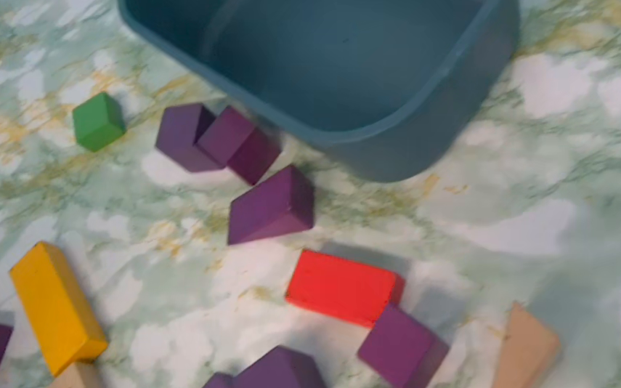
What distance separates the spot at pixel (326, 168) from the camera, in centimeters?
About 31.5 cm

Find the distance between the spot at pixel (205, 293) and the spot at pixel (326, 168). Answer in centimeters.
About 10.3 cm

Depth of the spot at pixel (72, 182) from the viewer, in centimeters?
About 40.9 cm

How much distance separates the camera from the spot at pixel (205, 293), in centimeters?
About 31.6 cm

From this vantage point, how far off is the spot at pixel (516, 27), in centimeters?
About 26.9 cm

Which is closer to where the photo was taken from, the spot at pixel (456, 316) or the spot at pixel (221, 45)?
The spot at pixel (456, 316)

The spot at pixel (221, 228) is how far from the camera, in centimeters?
About 33.1 cm

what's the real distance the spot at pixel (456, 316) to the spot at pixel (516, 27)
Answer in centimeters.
About 15.6 cm

